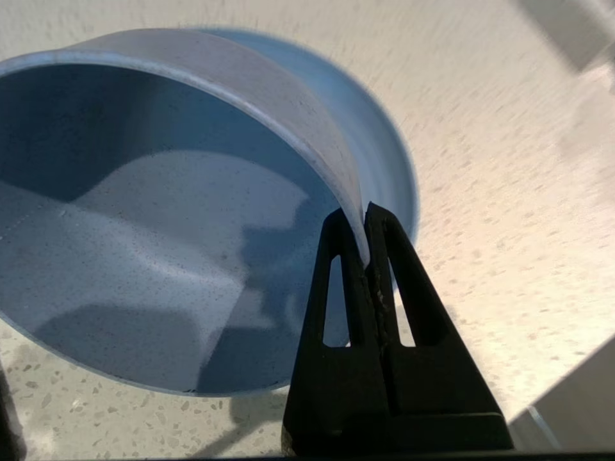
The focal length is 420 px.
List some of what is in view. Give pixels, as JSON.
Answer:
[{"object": "blue-grey bowl", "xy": [133, 212]}]

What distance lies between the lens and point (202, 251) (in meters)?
0.194

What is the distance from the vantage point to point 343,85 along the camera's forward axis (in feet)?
0.877

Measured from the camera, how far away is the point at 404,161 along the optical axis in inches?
9.81

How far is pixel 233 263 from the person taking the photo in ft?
0.643

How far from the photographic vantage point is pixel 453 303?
0.240 metres

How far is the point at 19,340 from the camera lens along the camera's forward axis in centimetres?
19.8
